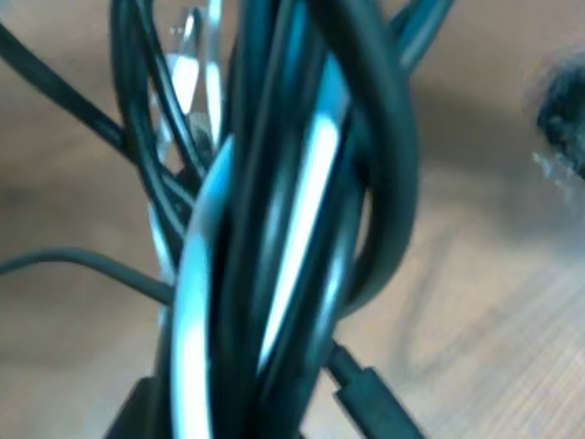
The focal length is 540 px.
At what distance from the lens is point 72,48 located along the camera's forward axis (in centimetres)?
35.2

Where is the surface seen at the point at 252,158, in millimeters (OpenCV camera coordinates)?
(-5, -8, 69)

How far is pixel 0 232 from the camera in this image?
30.0 centimetres

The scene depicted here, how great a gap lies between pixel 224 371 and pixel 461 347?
0.330 meters

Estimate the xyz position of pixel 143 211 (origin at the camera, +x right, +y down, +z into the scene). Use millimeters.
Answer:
(-95, -5, 333)

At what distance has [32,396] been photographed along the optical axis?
0.919 ft

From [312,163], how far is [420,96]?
38.2cm

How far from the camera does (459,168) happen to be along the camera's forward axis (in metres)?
0.419

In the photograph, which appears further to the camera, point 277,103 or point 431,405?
point 431,405

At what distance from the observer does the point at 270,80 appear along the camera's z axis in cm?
6.9

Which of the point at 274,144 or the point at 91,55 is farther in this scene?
the point at 91,55

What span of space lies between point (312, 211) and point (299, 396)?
24mm

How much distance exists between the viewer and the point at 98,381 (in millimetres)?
294

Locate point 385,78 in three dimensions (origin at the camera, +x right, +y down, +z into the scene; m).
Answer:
(0.010, -0.016, 0.064)

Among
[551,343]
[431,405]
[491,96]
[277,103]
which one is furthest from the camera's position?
[491,96]

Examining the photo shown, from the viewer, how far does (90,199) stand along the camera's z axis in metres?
0.323

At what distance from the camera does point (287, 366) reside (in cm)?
7.0

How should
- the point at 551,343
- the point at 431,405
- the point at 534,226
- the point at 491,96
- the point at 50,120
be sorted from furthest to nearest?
1. the point at 491,96
2. the point at 534,226
3. the point at 551,343
4. the point at 431,405
5. the point at 50,120

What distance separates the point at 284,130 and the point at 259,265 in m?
0.017

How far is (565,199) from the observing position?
43.9 centimetres

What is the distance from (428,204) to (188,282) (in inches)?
13.66

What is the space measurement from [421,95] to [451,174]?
0.218 ft
